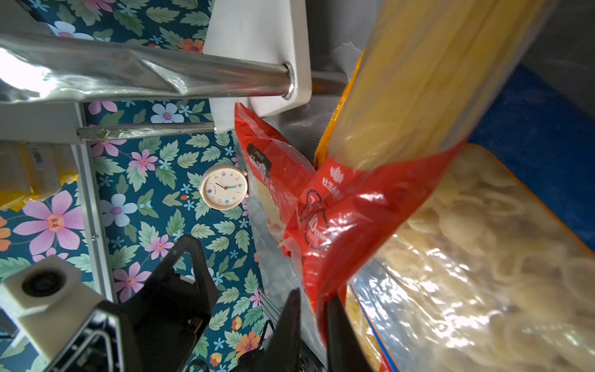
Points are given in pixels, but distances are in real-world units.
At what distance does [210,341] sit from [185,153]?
0.576 meters

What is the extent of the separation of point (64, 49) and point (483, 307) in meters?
0.263

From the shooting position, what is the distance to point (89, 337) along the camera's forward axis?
4.33 inches

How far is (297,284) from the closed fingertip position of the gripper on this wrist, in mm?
368

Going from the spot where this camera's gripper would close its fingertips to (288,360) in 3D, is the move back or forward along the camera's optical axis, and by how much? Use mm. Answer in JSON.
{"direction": "back", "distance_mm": 32}

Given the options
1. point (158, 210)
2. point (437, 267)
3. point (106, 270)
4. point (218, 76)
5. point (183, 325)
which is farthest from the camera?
point (158, 210)

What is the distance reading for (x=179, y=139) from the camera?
69.0 cm

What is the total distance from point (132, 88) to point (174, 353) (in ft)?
0.623

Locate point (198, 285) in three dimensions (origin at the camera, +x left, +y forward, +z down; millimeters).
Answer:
(97, 178, 85)

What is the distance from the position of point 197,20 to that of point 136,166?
428 millimetres

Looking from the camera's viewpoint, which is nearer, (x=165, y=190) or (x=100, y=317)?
(x=100, y=317)

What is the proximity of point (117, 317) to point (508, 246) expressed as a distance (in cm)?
19.8

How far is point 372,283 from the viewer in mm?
158

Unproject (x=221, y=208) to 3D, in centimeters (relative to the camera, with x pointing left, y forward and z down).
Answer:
(26.3, 60.8, 7.9)

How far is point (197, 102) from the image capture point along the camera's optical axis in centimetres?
73.0

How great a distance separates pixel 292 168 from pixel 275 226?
13.7 centimetres

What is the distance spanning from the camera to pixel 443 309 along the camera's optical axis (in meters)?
0.122

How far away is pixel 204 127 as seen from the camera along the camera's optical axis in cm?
56.1

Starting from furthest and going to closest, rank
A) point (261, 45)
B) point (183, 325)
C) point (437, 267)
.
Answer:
point (261, 45), point (183, 325), point (437, 267)

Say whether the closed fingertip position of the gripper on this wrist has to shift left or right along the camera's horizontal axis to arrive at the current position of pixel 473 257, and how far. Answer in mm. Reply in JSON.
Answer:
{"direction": "right", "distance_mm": 85}

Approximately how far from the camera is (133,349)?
121 mm

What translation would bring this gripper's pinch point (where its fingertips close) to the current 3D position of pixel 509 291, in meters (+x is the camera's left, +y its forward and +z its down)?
(-0.095, 0.005, 0.000)

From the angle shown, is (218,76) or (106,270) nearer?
(218,76)

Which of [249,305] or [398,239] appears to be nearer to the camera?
[398,239]

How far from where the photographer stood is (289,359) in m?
0.063

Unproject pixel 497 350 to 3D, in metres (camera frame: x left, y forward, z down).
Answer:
(-0.096, 0.107, 0.083)

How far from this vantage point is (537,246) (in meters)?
0.090
